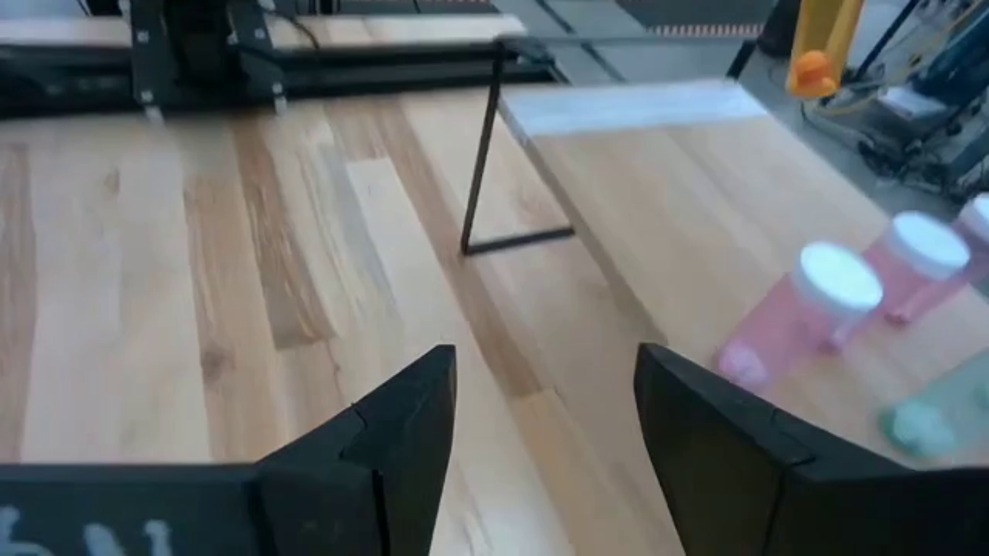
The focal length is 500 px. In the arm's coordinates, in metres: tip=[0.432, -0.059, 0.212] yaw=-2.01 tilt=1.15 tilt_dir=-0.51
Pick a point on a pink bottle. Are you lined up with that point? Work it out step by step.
Pink bottle: at (796, 309)
Going straight down, the gripper lands: below the picture
Offset right in the picture ≈ 0.090 m
Offset up in the picture ≈ 0.044 m
Picture right, in the arm's axes = (cos(yaw), sin(yaw)) = (cos(-2.01), sin(-2.01)) = (-0.425, -0.905)
Picture up, in the arm's axes = (-sin(yaw), cos(yaw)) = (0.905, -0.425)
Move = offset right × picture right + offset up × picture up = 0.090 × (-0.425, -0.905) + 0.044 × (0.905, -0.425) = (0.002, -0.100) m
Goal = tip + move = (0.432, -0.059) + (0.002, -0.100) = (0.434, -0.159) m
Distance to move = √(0.002² + (-0.100)²) = 0.100 m
Lined up (within 0.02 m)? 0.100 ≥ 0.02, so no
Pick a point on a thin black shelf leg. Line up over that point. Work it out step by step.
Thin black shelf leg: at (481, 155)
Going straight down, the gripper lands: below the picture
Offset right in the picture ≈ -0.011 m
Offset up in the picture ≈ 0.239 m
Picture right, in the arm's axes = (cos(yaw), sin(yaw)) = (cos(-2.01), sin(-2.01)) = (-0.425, -0.905)
Picture up, in the arm's axes = (-sin(yaw), cos(yaw)) = (0.905, -0.425)
Move = offset right × picture right + offset up × picture up = -0.011 × (-0.425, -0.905) + 0.239 × (0.905, -0.425) = (0.221, -0.092) m
Goal = tip + move = (0.432, -0.059) + (0.221, -0.092) = (0.653, -0.151) m
Distance to move = √(0.221² + (-0.092)²) = 0.239 m
Lined up already (within 0.02 m)? 0.239 ≥ 0.02, so no
